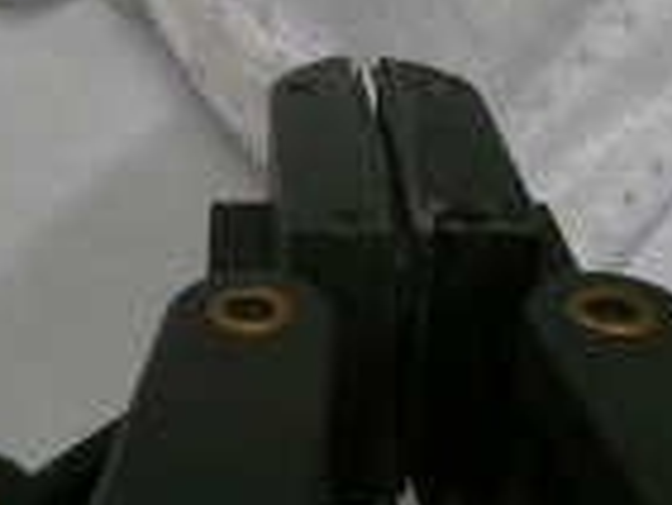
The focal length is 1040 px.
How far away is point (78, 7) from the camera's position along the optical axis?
0.108 meters

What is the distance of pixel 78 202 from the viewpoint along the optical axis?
0.112 meters

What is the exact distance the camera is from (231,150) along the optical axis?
0.103 m

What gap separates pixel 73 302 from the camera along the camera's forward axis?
0.107m

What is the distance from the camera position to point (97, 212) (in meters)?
0.112

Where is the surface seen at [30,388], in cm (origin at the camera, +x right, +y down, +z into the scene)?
(-3.0, 1.3, 10.3)

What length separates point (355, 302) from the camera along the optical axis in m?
0.080

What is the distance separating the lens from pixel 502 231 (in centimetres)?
8.0

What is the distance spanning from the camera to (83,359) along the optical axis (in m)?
0.105

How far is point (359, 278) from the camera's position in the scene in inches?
3.15

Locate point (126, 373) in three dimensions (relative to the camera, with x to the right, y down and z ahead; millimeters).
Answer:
(-21, 12, 106)

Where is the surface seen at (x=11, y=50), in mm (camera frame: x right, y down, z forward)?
(-38, -24, 117)
